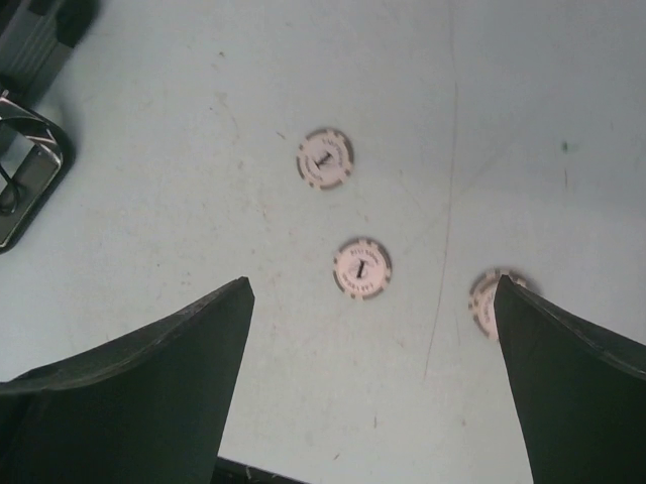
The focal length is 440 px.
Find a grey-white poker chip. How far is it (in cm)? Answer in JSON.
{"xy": [326, 153], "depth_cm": 29.2}
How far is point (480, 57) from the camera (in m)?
0.267
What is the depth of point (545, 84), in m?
0.258
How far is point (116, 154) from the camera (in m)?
0.340
